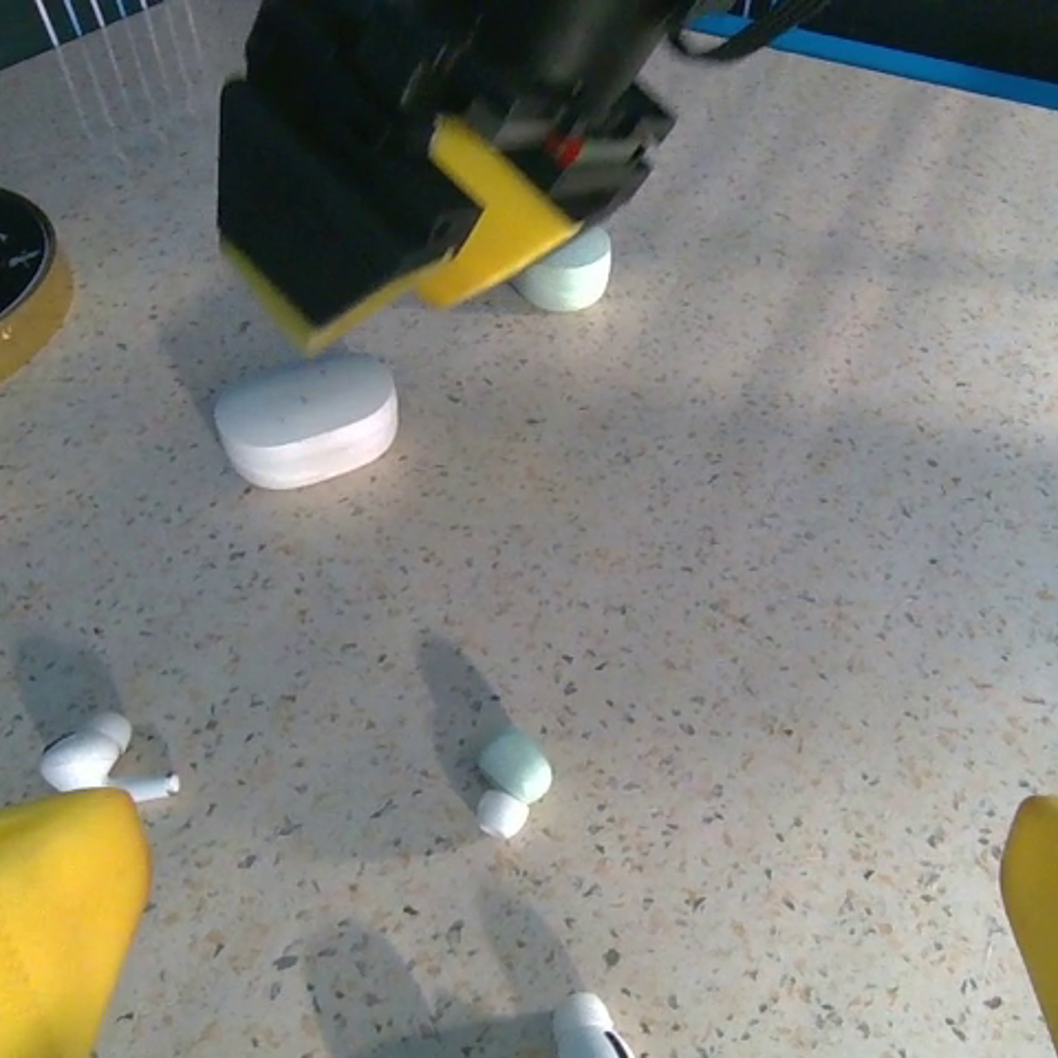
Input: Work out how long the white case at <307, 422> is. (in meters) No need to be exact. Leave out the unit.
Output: 0.06
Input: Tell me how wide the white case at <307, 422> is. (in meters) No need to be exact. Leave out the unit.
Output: 0.04
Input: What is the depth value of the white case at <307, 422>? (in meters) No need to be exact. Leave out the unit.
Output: 0.27
